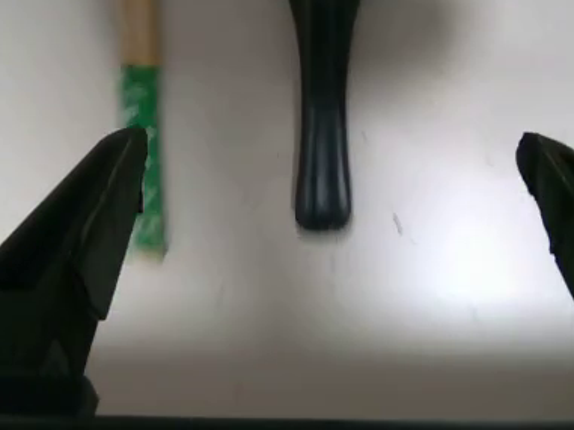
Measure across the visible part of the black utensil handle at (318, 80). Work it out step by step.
Real span ≈ 1.5 cm
Edge pixels: (302, 80), (345, 81)
Apparent span = √((345 - 302)² + (81 - 80)²) = 43 px
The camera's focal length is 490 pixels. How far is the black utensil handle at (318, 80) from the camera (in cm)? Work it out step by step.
Distance from the camera = focal length · real span / apparent span = 490 · 1.5 / 43 = 17.1 cm
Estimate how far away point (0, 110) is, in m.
0.176
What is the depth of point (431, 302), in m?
0.197
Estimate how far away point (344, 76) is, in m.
0.166
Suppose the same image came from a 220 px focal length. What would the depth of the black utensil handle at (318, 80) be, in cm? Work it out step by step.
Distance from the camera = focal length · real span / apparent span = 220 · 1.5 / 43 = 7.7 cm
